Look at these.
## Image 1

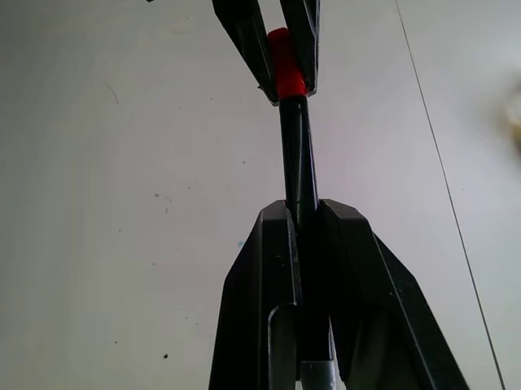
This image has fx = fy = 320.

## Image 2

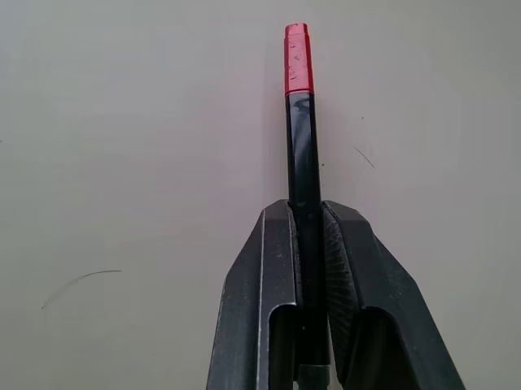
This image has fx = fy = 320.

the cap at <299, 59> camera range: 10.6 cm
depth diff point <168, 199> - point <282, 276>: 4.9 cm
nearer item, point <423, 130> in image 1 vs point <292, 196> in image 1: point <292, 196> in image 1
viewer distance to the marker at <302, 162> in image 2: 9.6 cm
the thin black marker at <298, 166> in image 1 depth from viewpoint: 9.8 cm
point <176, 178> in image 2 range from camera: 11.4 cm
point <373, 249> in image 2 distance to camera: 6.8 cm
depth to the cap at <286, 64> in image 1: 10.7 cm
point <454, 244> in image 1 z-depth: 25.9 cm
